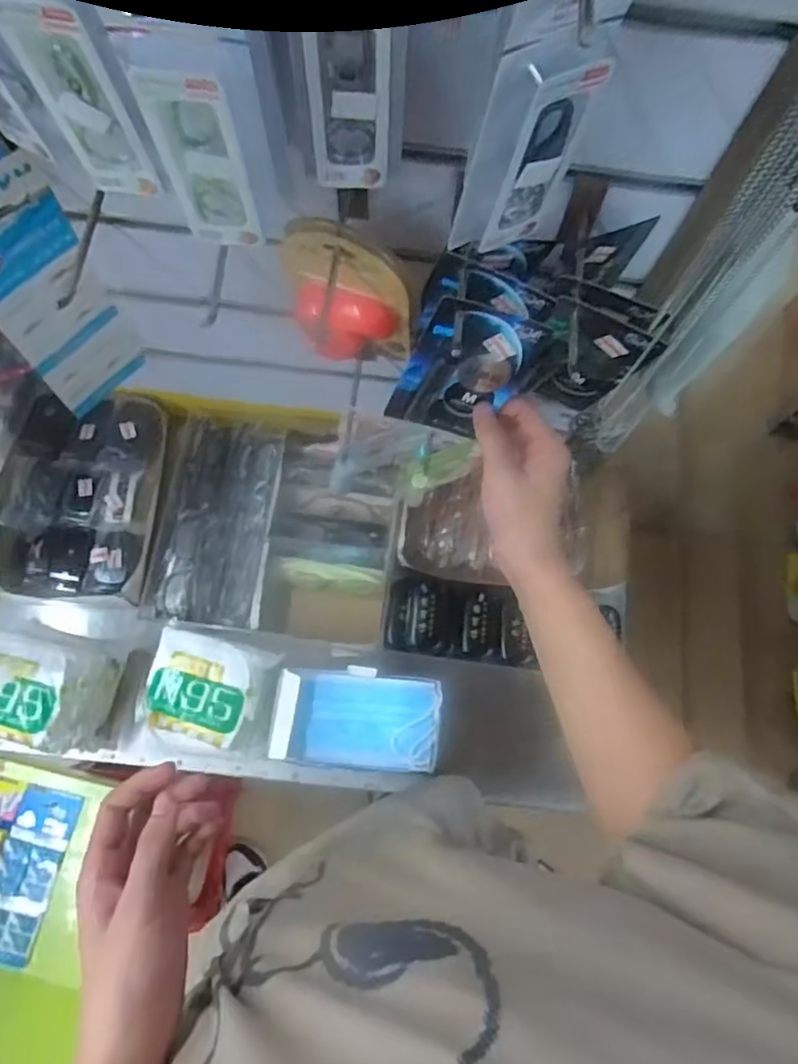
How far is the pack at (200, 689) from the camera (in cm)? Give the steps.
Edges: (141, 690), (276, 690)
Actual size ≈ 15.5 cm
Size in the image = 276 - 141 = 135 px
Focal length ≈ 640 px
Distance = focal length × actual size / size in the image = 640 × 15.5 / 135 = 73.5 cm
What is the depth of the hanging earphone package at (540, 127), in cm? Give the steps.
Edges: (575, 28), (475, 248)
Actual size ≈ 12.1 cm
Size in the image = √((575 - 475)² + (248 - 28)²) = 242 px
Distance = focal length × actual size / size in the image = 640 × 12.1 / 242 = 32.0 cm
